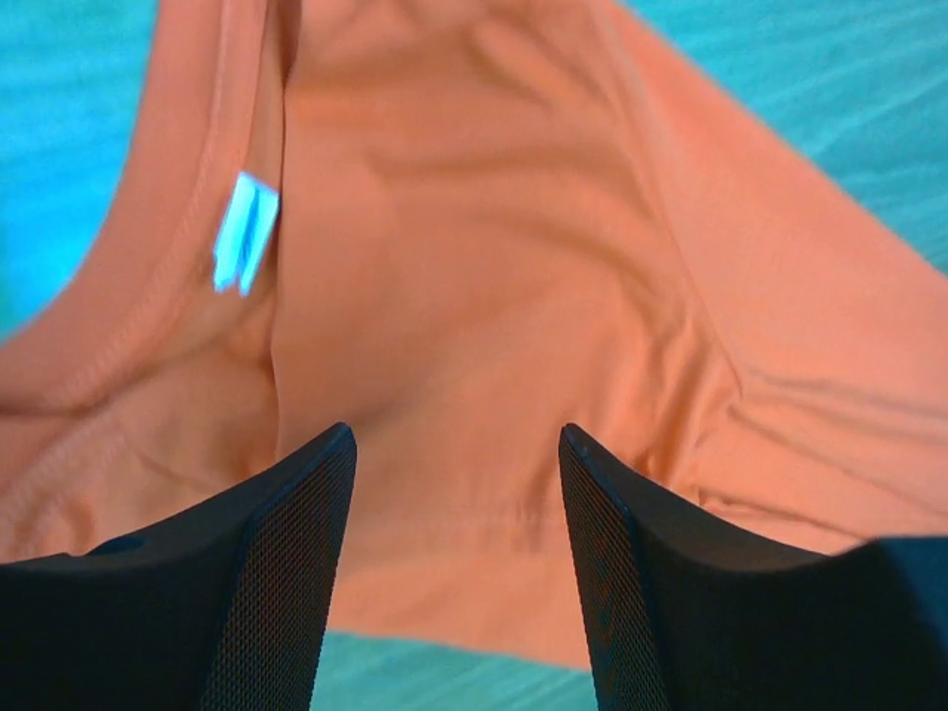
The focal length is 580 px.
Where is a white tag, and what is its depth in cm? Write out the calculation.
Position in the image: (242, 237)
Opposite edges: (226, 288), (261, 183)
Size in the image = sqrt((261 - 226)**2 + (288 - 183)**2) = 111 px
Real size ~ 3.3 cm
Depth = focal length * real size / size in the image = 580 * 3.3 / 111 = 17.2 cm
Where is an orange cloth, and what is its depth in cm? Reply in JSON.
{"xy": [538, 230], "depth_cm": 20.0}
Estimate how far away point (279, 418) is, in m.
0.19
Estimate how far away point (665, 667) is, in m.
0.06
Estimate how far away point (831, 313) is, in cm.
25.2
